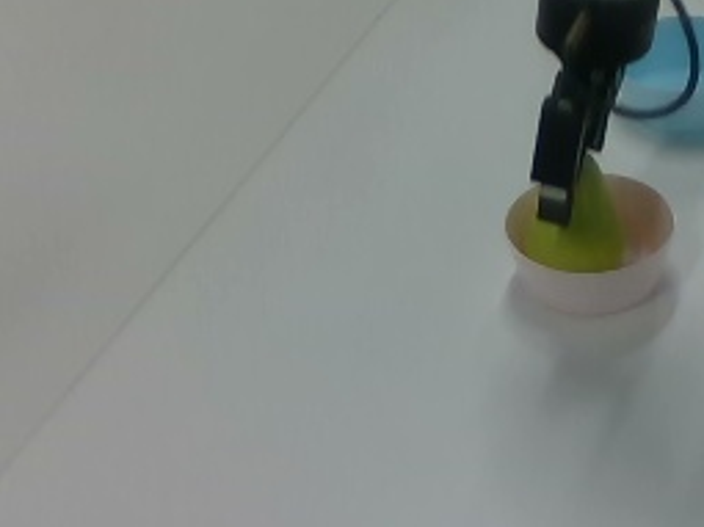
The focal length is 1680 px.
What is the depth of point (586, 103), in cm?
103.3
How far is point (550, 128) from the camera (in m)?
1.016
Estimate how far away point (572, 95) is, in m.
1.030
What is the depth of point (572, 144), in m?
1.017
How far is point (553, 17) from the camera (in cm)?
101.5
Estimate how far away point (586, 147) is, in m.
1.050
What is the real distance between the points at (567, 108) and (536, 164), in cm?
4.1
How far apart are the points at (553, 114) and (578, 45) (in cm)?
4.4
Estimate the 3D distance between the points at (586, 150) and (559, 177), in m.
0.029
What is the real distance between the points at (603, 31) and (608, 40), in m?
0.007
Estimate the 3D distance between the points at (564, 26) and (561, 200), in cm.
11.5
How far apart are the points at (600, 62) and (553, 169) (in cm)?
7.6
